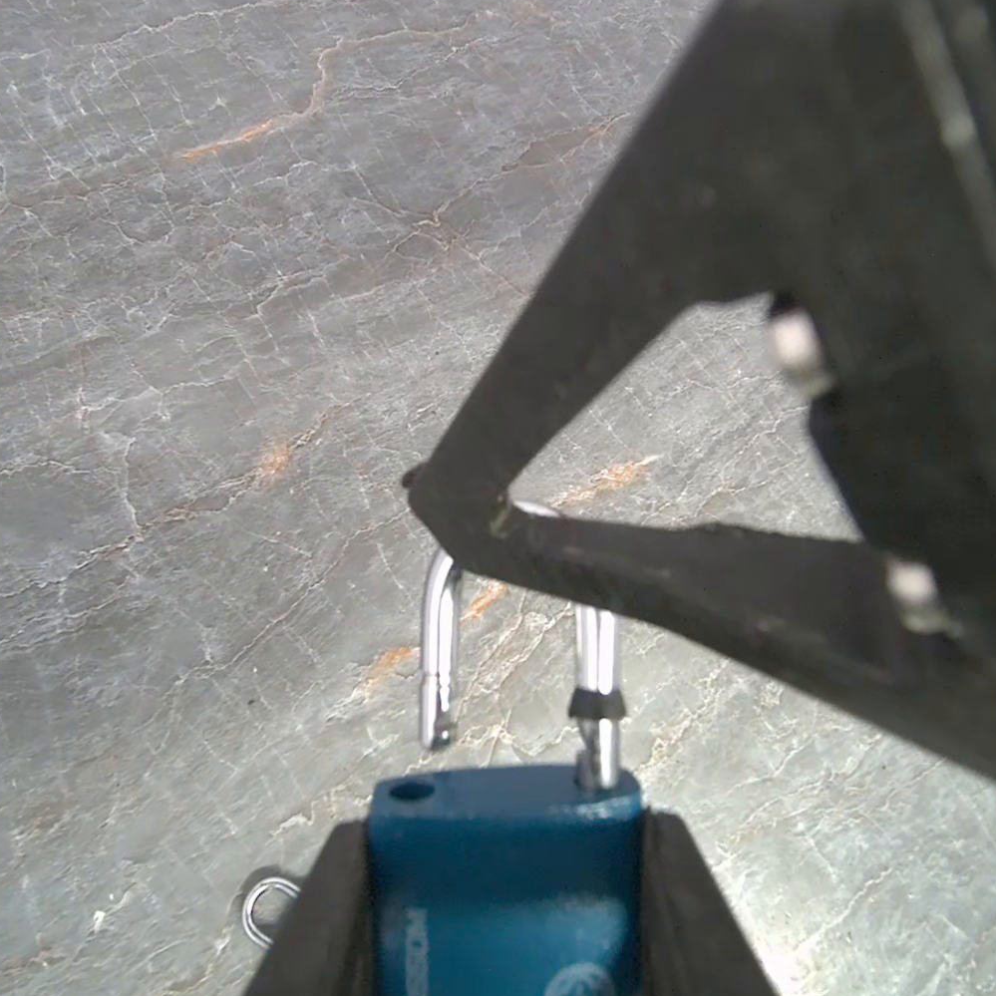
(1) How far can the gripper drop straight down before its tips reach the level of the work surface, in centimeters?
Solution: ~19.3 cm
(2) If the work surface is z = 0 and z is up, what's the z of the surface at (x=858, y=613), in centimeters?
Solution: ~24.0 cm
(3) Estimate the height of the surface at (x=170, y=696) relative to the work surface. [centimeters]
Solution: ~0.0 cm
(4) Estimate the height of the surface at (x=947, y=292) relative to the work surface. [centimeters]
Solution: ~27.2 cm
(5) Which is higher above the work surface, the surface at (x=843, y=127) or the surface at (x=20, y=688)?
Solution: the surface at (x=843, y=127)
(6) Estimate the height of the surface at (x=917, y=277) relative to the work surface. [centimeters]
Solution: ~27.2 cm
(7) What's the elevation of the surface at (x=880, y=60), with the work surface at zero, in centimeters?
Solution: ~27.8 cm
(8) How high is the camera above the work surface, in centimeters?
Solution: ~29.8 cm
